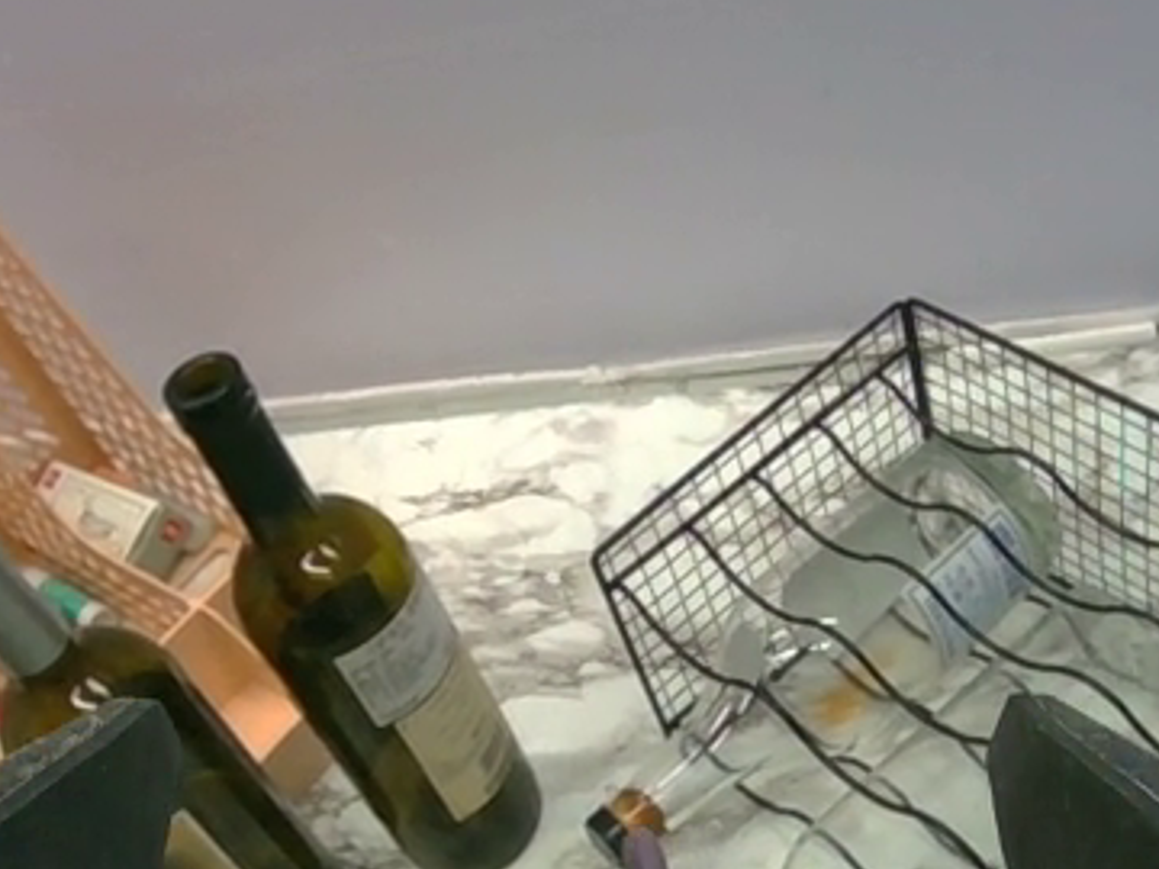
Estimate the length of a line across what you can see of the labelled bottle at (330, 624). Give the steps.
Physical size ≈ 6.8 cm
Endpoints: (271, 664), (416, 568)
Apparent size = sqrt((416 - 271)^2 + (664 - 568)^2) = 174 px
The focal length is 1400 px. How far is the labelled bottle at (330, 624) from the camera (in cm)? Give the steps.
Distance = focal length * physical size / apparent size = 1400 * 6.8 / 174 = 54.7 cm
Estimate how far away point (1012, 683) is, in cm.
65.4
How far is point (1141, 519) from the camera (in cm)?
70.2
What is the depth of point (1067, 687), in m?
0.649
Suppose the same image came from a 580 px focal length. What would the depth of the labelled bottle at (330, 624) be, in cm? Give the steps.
Distance = focal length * physical size / apparent size = 580 * 6.8 / 174 = 22.7 cm
